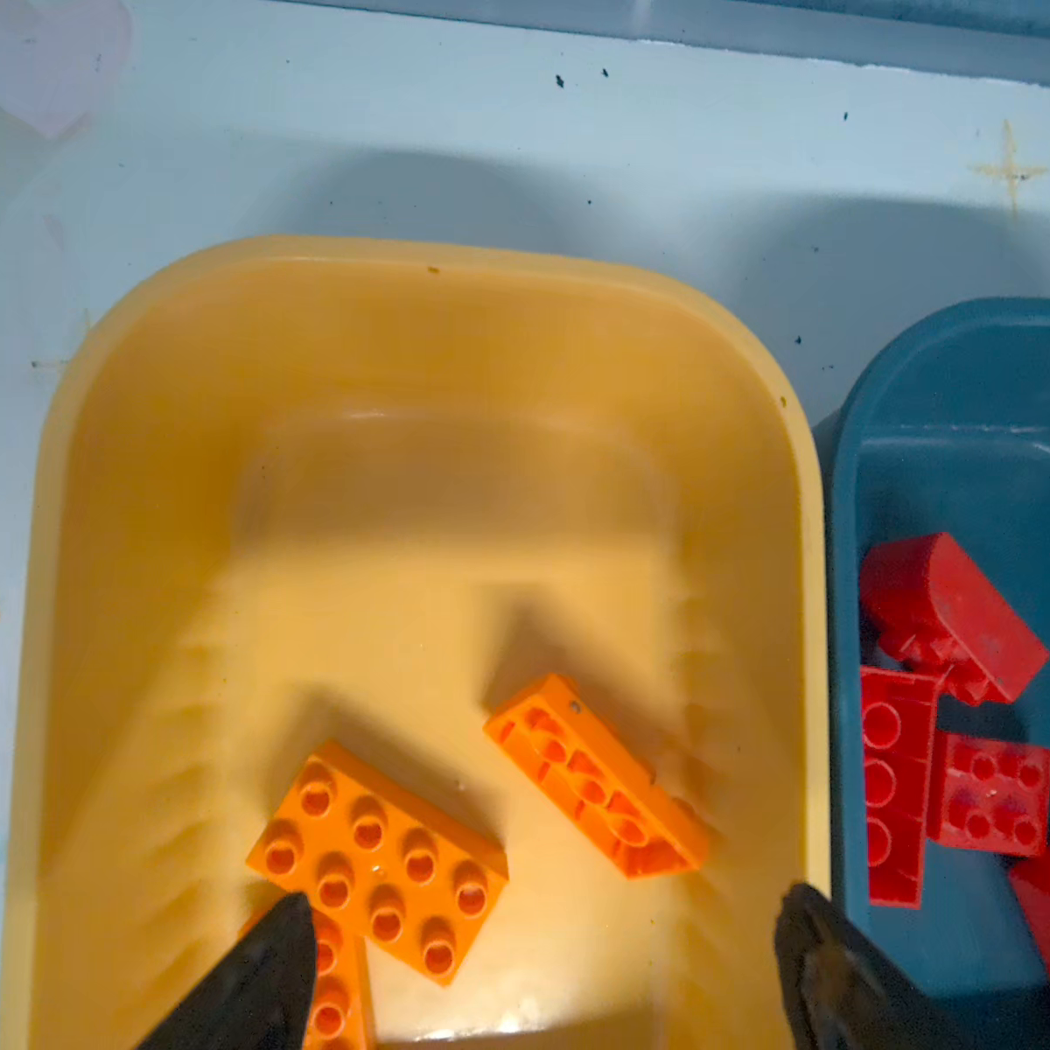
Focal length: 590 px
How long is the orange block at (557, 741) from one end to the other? At its longest, the orange block at (557, 741) measures roughly 67 millimetres.
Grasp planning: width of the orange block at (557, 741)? Measured across, the orange block at (557, 741) comes to 24 millimetres.
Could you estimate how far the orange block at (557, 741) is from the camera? The depth of the orange block at (557, 741) is 166 millimetres.
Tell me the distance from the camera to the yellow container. From the lens, the yellow container is about 186 millimetres away.
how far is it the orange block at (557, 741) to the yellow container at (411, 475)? A straight line from the orange block at (557, 741) to the yellow container at (411, 475) would be 88 millimetres long.
